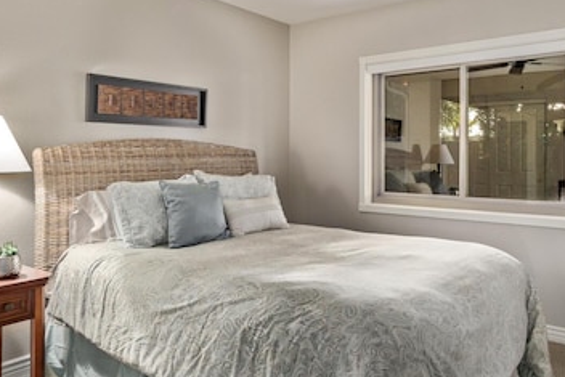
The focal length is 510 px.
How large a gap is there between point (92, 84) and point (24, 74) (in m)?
0.39

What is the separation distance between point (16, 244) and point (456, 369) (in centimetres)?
247

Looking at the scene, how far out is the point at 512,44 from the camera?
3.37m

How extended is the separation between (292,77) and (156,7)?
152 centimetres

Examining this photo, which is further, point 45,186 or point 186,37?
point 186,37

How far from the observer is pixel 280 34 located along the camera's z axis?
4675 millimetres

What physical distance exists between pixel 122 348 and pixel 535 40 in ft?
10.1

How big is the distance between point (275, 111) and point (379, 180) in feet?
3.75

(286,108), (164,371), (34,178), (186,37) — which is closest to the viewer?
(164,371)

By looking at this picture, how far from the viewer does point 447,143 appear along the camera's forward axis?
397 centimetres

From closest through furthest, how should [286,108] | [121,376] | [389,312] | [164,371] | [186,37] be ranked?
[389,312], [164,371], [121,376], [186,37], [286,108]

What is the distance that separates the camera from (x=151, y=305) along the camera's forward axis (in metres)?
2.28

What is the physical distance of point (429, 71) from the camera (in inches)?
157

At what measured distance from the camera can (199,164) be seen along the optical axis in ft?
12.6

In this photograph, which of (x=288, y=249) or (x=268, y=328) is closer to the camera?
(x=268, y=328)

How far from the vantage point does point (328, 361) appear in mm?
1626

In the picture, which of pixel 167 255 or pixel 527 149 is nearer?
pixel 167 255

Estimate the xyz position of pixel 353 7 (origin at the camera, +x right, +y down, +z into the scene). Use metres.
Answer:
(0.60, -1.52, 4.13)

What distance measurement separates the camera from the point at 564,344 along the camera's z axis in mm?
3281

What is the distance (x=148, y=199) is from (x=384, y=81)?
2.30 m

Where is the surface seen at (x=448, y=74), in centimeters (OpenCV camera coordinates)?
(133, -91, 392)

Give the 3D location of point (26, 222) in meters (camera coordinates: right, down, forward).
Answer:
(-1.45, 0.18, 3.07)

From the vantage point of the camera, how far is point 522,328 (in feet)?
7.98
